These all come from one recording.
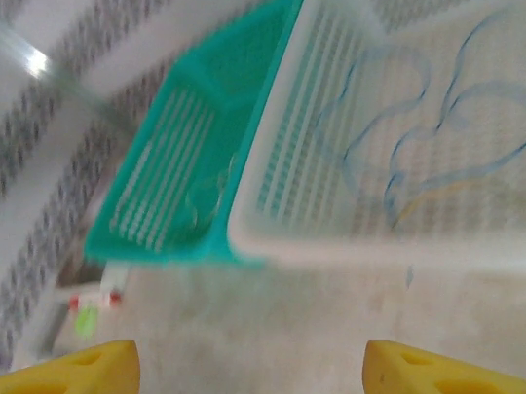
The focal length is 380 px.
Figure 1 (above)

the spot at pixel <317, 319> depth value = 329 mm
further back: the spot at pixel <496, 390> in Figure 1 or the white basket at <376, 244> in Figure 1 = the white basket at <376, 244> in Figure 1
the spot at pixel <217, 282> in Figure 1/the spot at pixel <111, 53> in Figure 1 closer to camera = the spot at pixel <217, 282> in Figure 1
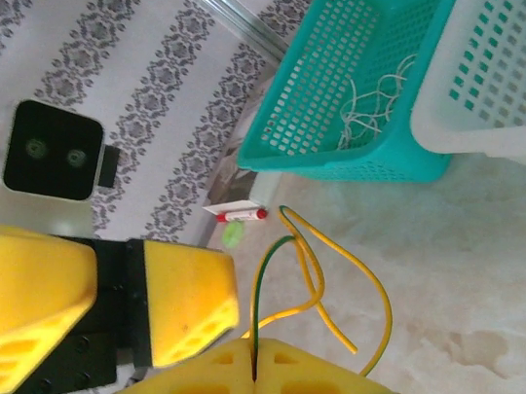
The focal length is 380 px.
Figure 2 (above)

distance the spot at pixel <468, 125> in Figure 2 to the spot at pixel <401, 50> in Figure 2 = 271 mm
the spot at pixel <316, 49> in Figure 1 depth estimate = 396 mm
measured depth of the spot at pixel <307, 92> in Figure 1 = 376 mm
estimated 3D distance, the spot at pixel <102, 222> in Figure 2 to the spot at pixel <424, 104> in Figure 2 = 588 mm
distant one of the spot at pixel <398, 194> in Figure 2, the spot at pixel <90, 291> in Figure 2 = the spot at pixel <398, 194> in Figure 2
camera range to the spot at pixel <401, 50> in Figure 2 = 494 mm
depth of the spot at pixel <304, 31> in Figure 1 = 393 mm
